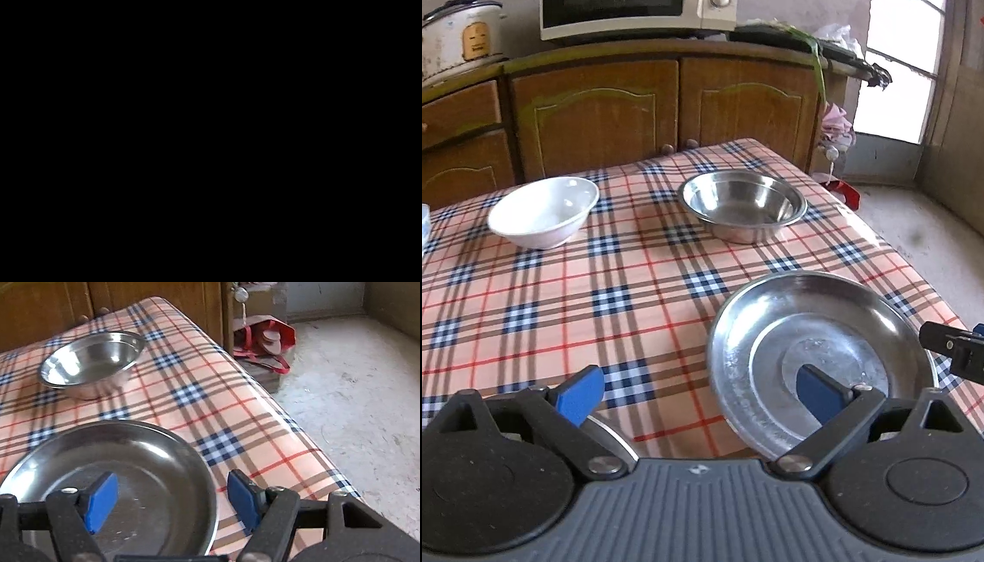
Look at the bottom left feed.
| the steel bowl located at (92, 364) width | 15.3cm |
